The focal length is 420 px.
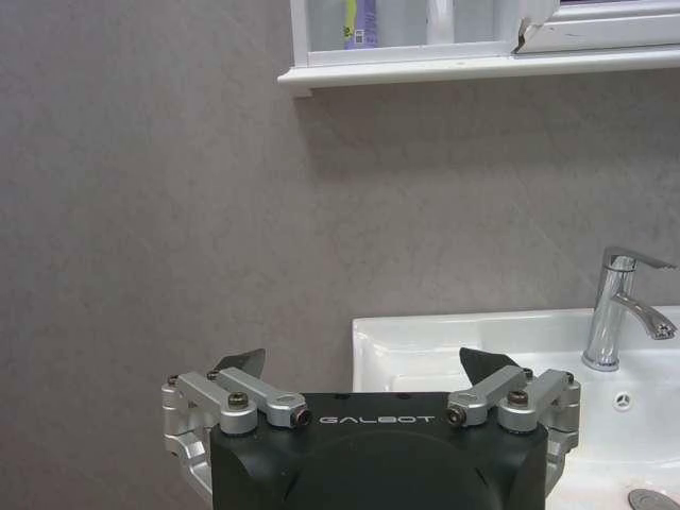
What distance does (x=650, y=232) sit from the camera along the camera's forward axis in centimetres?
67.8

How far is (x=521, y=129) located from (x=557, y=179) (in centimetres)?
10.0

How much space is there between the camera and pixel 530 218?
0.677m

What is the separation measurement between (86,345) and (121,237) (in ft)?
0.738

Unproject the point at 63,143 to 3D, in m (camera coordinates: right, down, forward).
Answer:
(-0.448, -0.188, 0.667)

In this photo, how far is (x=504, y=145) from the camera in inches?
25.48

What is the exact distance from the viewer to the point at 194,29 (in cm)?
61.6

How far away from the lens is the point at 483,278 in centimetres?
70.6

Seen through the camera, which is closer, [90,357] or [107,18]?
[107,18]

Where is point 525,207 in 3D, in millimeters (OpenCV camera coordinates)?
(296, -85, 672)

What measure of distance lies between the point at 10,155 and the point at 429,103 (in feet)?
2.221

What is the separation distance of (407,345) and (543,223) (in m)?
0.298

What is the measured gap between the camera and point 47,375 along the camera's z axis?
30.79 inches

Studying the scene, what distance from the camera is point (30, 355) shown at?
0.771 m

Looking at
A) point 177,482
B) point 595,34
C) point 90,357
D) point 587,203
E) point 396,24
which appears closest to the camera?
point 595,34

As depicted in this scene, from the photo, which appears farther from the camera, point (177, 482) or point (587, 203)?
point (177, 482)

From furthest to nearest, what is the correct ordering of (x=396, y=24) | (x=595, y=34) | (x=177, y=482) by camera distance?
(x=177, y=482), (x=396, y=24), (x=595, y=34)

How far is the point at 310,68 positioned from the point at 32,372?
29.57 inches

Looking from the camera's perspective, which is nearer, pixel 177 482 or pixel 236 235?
pixel 236 235

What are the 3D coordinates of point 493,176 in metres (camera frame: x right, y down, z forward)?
(0.240, -0.133, 0.660)

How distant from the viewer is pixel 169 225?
697 mm

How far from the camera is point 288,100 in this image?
25.13 inches

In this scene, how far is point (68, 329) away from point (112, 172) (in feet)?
1.004
